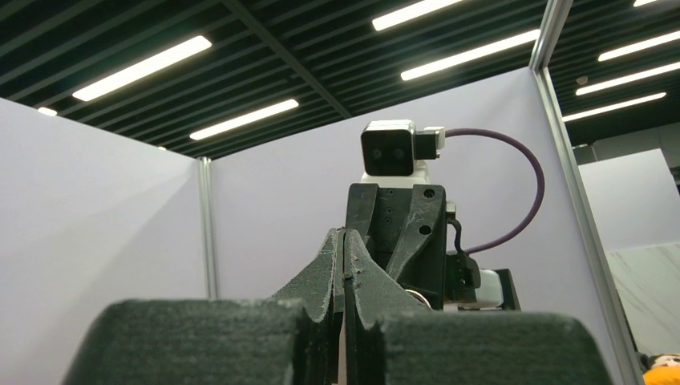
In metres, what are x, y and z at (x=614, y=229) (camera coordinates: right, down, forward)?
(2.774, 0.352, 3.546)

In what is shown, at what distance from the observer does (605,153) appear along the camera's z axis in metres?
4.549

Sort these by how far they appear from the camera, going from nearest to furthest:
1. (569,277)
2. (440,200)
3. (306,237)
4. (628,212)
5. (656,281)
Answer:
(440,200), (569,277), (306,237), (656,281), (628,212)

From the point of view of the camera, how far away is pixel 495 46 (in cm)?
283.4

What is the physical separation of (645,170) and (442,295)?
456.4 centimetres

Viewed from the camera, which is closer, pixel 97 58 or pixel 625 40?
pixel 97 58

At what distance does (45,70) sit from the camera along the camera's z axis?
2.685m

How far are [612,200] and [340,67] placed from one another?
316.5 centimetres

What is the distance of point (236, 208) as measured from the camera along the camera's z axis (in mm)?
1096

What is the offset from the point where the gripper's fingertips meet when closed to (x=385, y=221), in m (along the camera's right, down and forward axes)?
(0.030, 0.002, 0.104)

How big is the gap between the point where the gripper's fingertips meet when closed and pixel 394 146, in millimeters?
140

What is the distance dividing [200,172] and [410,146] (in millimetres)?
1034

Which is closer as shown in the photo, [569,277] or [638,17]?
[569,277]

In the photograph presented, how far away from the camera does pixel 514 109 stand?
85.1 centimetres

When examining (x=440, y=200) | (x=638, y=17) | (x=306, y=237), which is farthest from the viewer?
(x=638, y=17)

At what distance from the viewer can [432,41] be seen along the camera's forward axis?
9.397ft

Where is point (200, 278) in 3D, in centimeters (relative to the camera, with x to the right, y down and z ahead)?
(-44.6, 25.3, 105.4)

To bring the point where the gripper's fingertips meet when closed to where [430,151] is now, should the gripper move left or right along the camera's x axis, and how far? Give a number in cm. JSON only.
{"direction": "right", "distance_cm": 6.9}

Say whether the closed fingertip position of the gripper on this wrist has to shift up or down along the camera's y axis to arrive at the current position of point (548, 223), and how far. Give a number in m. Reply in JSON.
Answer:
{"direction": "down", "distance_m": 0.046}

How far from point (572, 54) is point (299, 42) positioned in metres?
2.655

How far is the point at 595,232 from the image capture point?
74.8 cm

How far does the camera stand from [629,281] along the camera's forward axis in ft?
10.871

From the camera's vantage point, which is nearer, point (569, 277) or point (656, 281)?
point (569, 277)

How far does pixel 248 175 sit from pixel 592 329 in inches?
38.32

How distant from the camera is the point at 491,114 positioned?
0.868m

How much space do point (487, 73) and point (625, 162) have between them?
1.932m

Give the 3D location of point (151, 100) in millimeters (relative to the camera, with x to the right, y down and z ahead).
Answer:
(-1756, -856, 3097)
